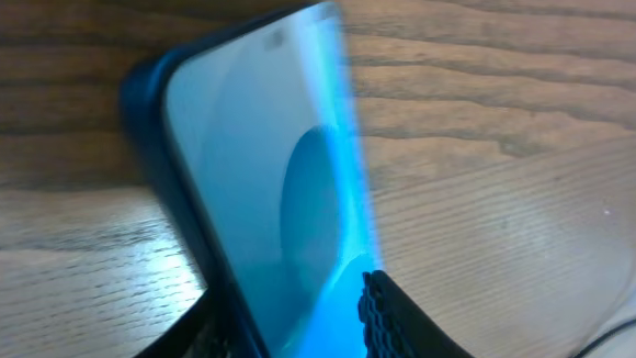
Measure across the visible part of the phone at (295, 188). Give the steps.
Physical span ≈ 7.0 cm
Endpoints: (167, 210), (365, 177)
Span in pixels = √((365 − 167)² + (210 − 177)²) = 201 px
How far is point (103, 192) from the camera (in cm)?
10.0
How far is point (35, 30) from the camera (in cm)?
8.2
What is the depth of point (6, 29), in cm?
8.0
